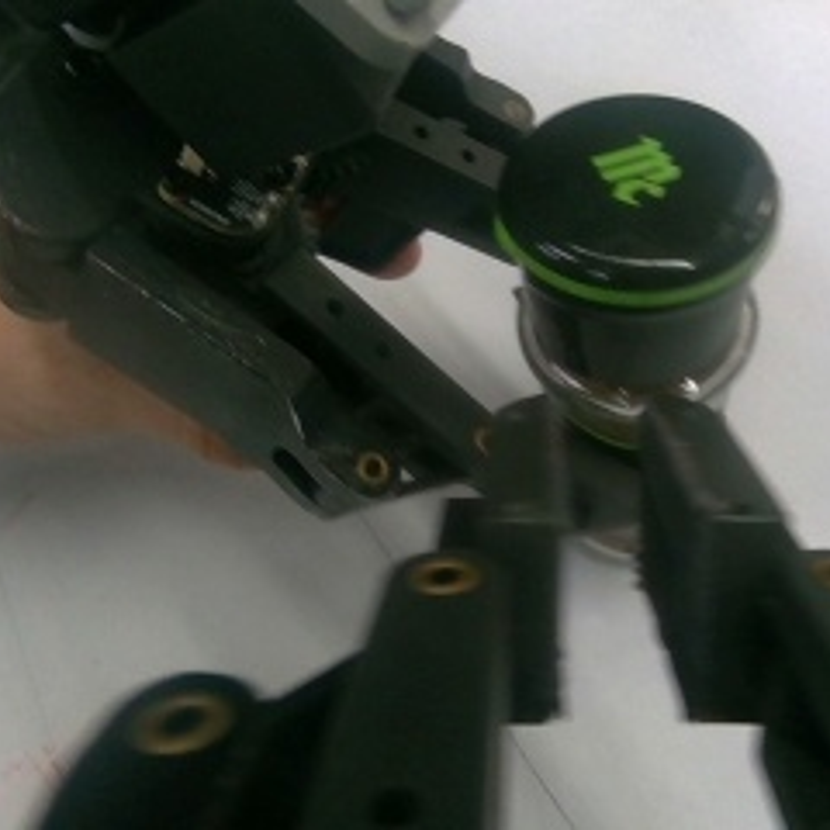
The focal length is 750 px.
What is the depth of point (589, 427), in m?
0.113
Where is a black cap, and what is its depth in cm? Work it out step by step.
Pixel: (638, 191)
Opposite edges: (499, 204), (776, 204)
Size in the image = 776 − 499 = 277 px
Actual size ≈ 3.8 cm
Depth = focal length × actual size ÷ size in the image = 750 × 3.8 ÷ 277 = 10.3 cm
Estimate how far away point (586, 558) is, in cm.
19.0
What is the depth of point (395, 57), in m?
0.073
